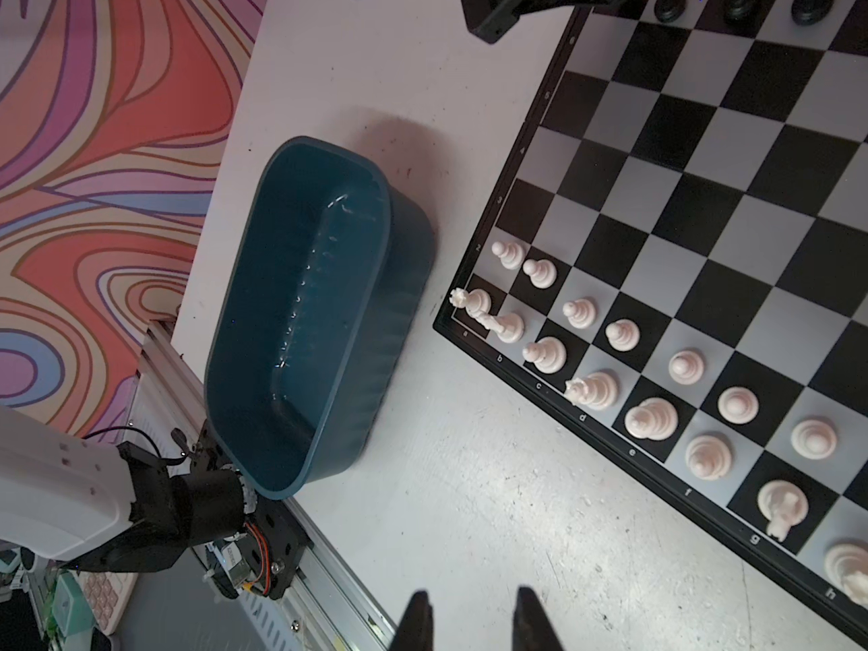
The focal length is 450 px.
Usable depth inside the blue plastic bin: 6.3 cm
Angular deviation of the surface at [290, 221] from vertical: 6°
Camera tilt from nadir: 39°
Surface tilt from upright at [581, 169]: 89°
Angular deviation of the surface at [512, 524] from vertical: 90°
